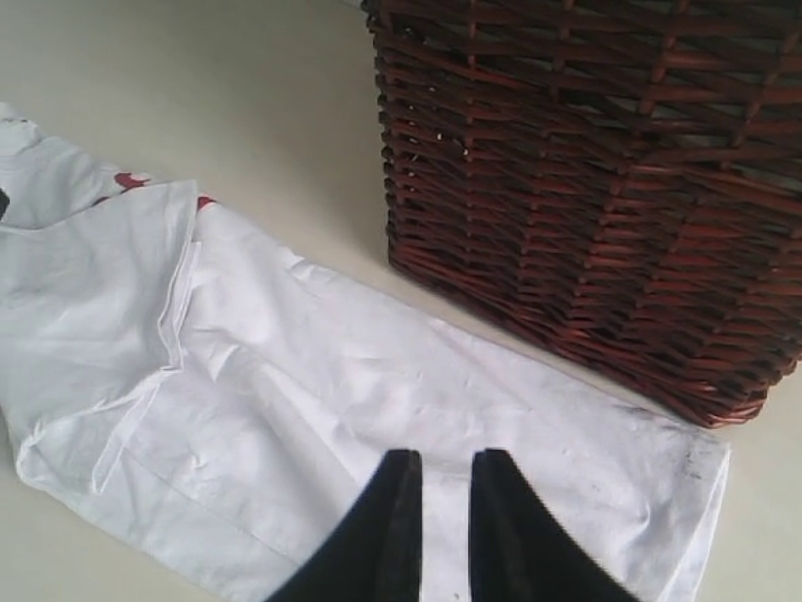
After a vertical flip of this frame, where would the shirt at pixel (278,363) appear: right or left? left
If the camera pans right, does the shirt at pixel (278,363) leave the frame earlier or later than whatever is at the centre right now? earlier
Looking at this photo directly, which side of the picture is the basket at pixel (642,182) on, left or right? right
